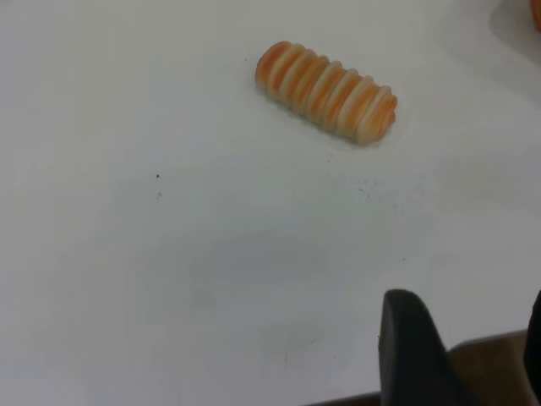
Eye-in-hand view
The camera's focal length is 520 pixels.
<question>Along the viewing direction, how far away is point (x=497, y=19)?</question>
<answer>569 mm.</answer>
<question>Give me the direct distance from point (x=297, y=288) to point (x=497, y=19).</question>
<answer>374 mm.</answer>
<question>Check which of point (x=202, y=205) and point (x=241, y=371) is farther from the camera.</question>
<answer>Point (x=202, y=205).</answer>
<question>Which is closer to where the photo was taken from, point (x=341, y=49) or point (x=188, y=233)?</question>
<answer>Point (x=188, y=233).</answer>
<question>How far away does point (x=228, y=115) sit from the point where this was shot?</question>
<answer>536 mm.</answer>
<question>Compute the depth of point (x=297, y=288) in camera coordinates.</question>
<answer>450 mm.</answer>
